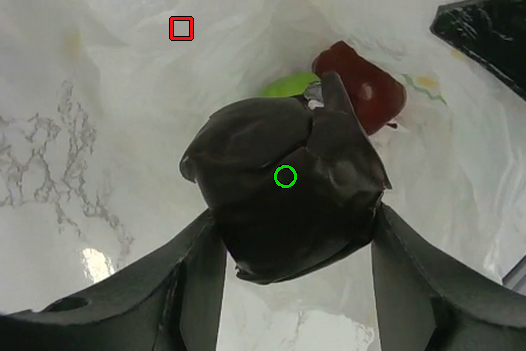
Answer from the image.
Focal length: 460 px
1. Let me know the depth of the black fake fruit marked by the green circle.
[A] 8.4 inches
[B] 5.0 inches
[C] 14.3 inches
B
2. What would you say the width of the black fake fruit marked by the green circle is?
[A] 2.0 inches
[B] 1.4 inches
A
